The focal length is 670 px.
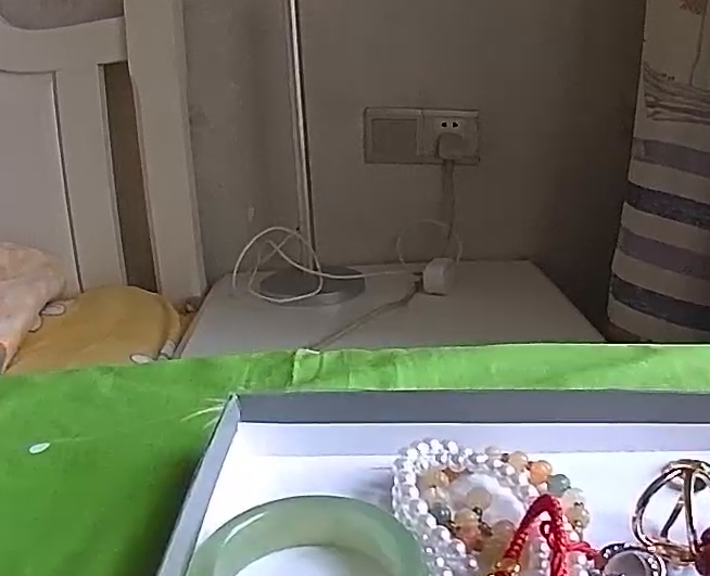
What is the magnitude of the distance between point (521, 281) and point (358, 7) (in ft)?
1.579

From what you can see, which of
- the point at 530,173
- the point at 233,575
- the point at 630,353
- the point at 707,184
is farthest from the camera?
the point at 530,173

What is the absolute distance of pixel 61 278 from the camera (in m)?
0.983

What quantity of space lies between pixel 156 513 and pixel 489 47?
91.3cm

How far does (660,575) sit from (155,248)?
930 millimetres

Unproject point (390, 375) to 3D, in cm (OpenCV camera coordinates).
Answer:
(1.9, 4.6, 35.0)

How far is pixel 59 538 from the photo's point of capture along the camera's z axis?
236mm

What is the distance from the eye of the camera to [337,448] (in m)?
0.283

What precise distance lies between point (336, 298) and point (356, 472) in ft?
2.098

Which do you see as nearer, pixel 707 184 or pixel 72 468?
pixel 72 468

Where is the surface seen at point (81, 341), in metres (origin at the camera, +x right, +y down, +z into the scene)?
(-0.358, 0.058, 0.829)

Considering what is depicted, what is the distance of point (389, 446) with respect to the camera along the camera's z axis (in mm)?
283

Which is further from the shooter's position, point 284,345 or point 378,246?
point 378,246

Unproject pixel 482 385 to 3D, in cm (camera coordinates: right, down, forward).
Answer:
(6.8, 5.1, 34.9)

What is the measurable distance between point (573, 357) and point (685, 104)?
502 mm

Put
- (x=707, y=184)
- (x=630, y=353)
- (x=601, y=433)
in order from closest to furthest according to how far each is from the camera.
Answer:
(x=601, y=433) < (x=630, y=353) < (x=707, y=184)

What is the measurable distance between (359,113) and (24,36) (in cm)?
53.5

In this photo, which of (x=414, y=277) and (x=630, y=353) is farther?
(x=414, y=277)

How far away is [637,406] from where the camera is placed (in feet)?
0.912

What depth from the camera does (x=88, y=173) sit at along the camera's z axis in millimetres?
974

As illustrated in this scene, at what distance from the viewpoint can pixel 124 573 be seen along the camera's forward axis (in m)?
0.217

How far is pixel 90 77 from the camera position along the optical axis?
929 mm

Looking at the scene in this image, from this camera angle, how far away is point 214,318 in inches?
34.67
